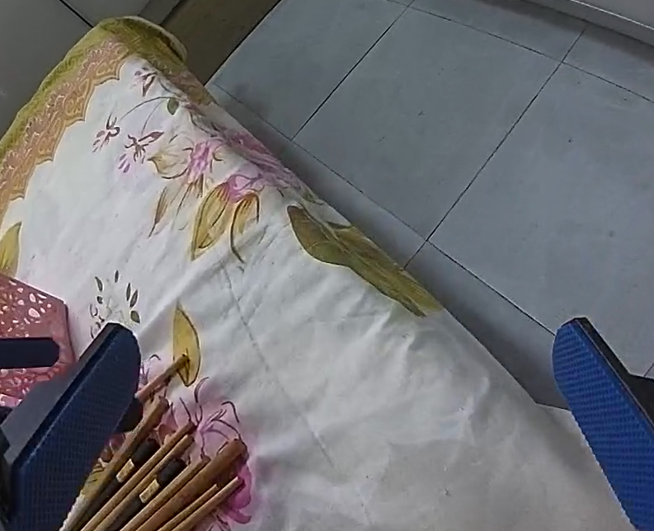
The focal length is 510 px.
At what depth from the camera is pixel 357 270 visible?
0.27m

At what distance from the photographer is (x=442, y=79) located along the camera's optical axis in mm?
664

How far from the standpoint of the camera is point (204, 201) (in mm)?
334

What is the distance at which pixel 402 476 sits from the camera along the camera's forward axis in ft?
0.67

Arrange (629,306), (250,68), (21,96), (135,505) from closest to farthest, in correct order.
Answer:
(135,505) → (629,306) → (250,68) → (21,96)

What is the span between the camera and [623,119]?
0.51 metres

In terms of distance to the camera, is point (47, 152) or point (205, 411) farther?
point (47, 152)

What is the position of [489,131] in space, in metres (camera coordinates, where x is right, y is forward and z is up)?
(0.205, 0.601, 0.165)

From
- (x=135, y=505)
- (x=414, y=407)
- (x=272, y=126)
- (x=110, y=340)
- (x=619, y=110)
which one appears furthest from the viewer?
(x=272, y=126)

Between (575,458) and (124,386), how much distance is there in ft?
0.58

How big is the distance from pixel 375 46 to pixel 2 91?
0.90m

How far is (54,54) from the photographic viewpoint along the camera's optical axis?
103.1 centimetres

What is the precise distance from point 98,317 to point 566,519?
33.4cm

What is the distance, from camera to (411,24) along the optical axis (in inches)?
28.67

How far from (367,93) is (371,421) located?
23.79 inches

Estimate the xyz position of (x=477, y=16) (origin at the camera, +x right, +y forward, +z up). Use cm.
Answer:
(22.4, 66.7, 36.6)

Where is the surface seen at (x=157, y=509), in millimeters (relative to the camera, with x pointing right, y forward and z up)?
(-99, 264, -147)

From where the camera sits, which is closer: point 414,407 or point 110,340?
point 110,340

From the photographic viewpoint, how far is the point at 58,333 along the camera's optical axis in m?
0.36

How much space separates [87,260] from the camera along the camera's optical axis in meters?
0.40

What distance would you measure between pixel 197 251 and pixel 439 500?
0.21 m

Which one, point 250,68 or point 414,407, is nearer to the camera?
point 414,407

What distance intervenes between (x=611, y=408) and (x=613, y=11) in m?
0.55
